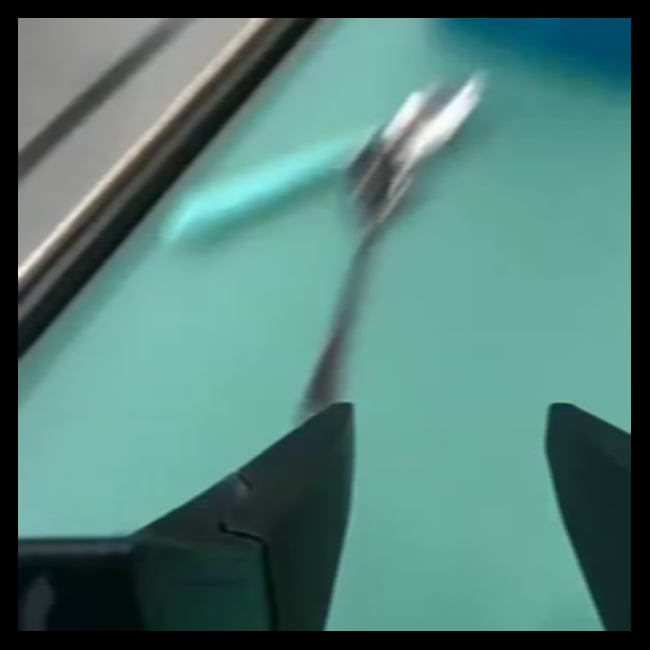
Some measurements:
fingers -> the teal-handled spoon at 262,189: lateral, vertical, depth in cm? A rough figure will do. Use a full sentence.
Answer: Along the gripper's own axes, the teal-handled spoon at 262,189 is offset from the fingertips by 9 cm to the left, 2 cm up and 23 cm forward.
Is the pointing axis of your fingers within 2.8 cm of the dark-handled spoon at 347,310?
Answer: No.
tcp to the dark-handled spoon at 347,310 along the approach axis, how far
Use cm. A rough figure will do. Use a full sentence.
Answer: Along the tool axis, the dark-handled spoon at 347,310 sits beyond the tool tip by 19 cm.
